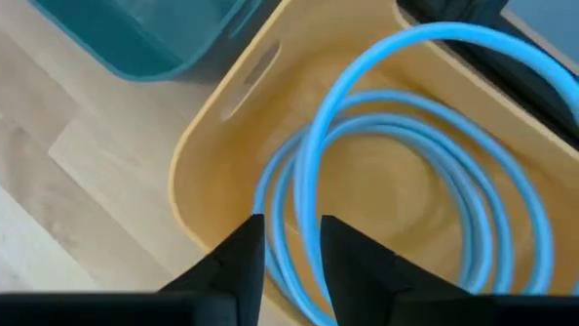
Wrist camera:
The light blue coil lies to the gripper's right.
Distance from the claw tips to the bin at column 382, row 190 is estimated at 11.8 cm.
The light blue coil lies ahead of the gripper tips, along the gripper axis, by 8.5 cm.
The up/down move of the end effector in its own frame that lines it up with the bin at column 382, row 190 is 2.7 cm down.
